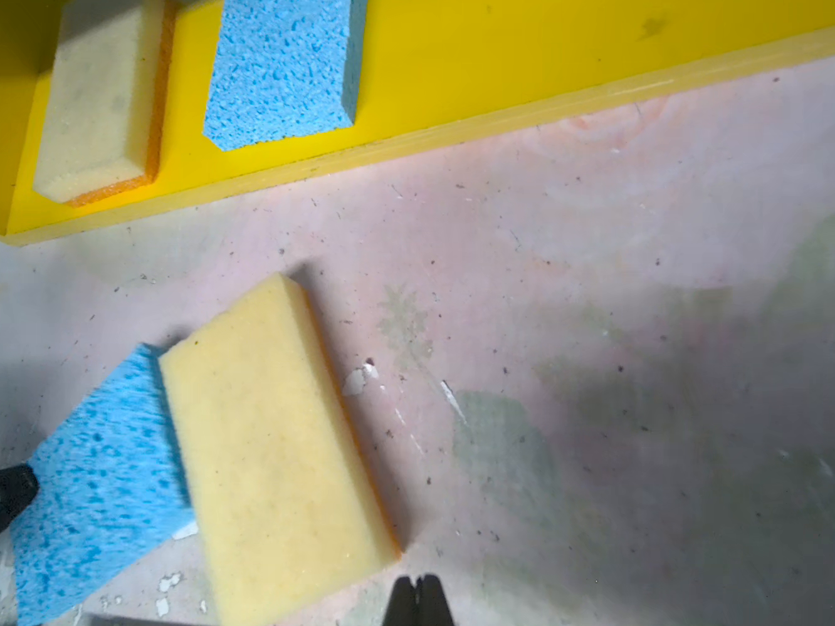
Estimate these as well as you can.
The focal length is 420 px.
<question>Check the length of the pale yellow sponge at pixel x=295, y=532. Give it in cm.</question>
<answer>11.2 cm.</answer>
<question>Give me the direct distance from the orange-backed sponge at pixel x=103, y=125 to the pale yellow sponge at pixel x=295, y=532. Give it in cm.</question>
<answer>21.5 cm.</answer>
